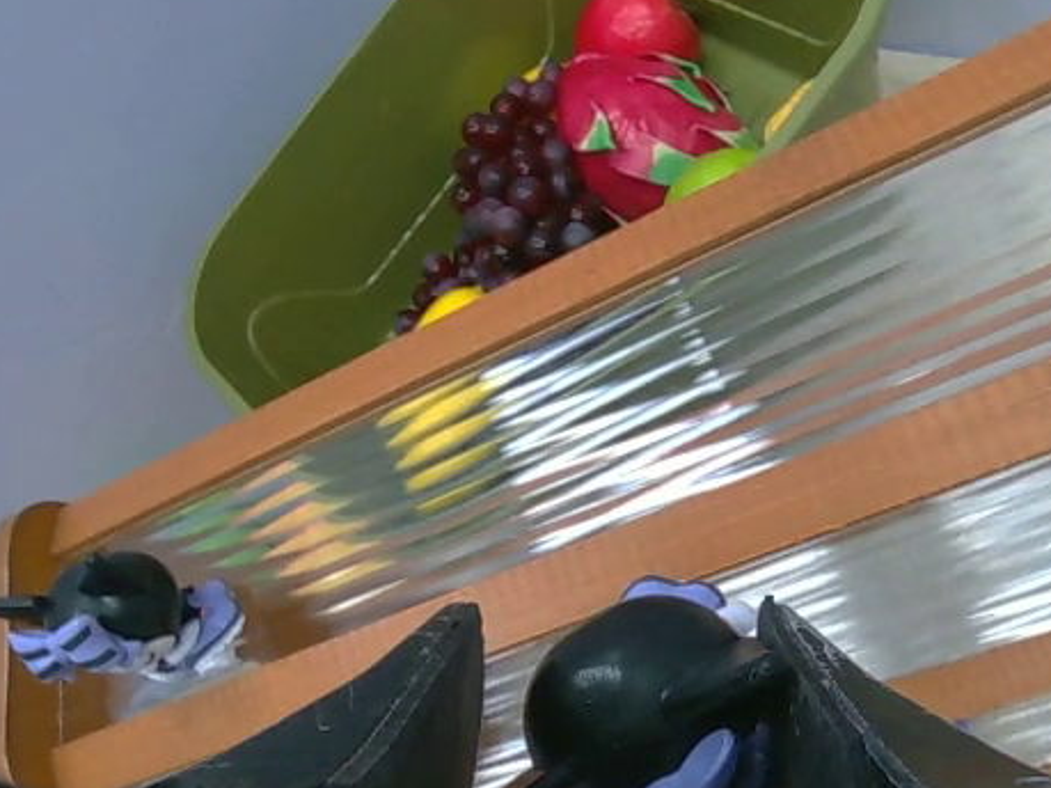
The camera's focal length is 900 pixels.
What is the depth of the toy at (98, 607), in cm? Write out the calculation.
True size ≈ 3.1 cm
Endpoints: (98, 553), (98, 672)
Apparent size = 672 - 553 = 119 px
Distance from the camera = focal length × true size / apparent size = 900 × 3.1 / 119 = 23.4 cm
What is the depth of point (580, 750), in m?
0.13
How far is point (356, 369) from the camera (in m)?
0.28
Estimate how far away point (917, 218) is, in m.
0.22
